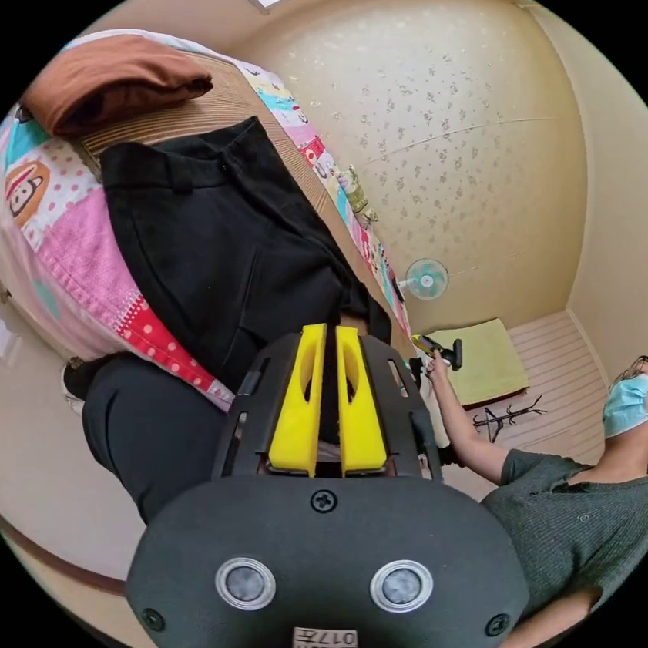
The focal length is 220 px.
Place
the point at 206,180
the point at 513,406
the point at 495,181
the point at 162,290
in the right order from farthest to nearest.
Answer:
the point at 513,406
the point at 495,181
the point at 206,180
the point at 162,290

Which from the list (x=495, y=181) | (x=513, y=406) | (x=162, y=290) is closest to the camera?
(x=162, y=290)

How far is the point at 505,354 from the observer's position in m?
2.172

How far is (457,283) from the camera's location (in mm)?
2198

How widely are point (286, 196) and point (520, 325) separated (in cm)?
371.1

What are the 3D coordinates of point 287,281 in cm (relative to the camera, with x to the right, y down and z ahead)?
(-6.0, -6.8, 34.6)

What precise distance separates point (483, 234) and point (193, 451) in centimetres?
252.7

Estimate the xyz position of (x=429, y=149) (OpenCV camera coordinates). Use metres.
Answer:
(0.815, -1.392, 1.276)

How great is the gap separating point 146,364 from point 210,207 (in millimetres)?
221

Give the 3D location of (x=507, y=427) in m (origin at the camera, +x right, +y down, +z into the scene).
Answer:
(2.243, 1.251, 1.897)

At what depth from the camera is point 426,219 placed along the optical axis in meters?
1.735

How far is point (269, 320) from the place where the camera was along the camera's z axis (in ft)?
0.947

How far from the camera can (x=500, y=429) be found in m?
1.932

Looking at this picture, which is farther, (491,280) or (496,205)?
(491,280)

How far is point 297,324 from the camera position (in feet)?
1.058

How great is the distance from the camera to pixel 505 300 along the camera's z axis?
2228 mm

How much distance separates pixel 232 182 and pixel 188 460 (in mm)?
408

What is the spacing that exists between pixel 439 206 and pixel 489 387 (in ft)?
6.941

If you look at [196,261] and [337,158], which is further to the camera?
[337,158]

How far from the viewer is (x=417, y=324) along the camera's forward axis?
108.54 inches

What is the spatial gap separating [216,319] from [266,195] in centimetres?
28.2

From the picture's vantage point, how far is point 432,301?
2434 millimetres

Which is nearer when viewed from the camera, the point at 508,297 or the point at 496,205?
the point at 496,205
